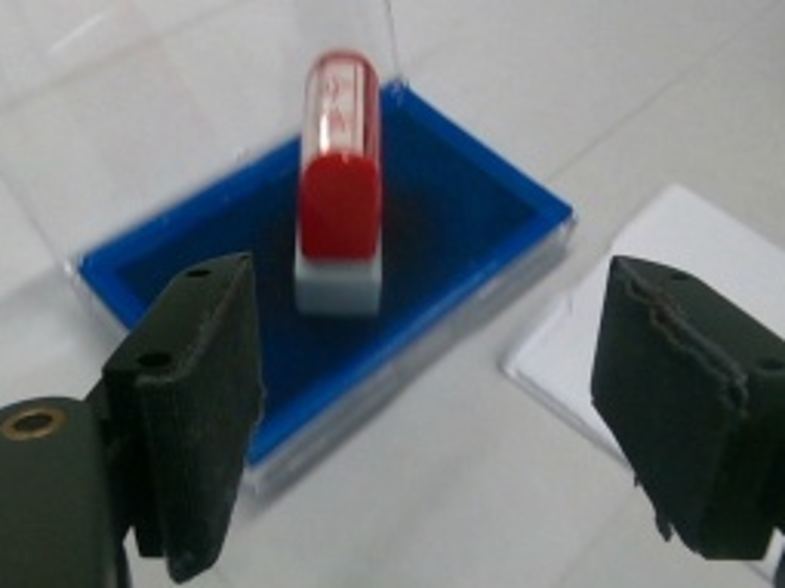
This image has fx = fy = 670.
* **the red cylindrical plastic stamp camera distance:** 16.6 cm
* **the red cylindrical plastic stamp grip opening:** 2.0 cm
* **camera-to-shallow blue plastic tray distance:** 21.7 cm
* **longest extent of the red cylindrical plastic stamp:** 7.0 cm
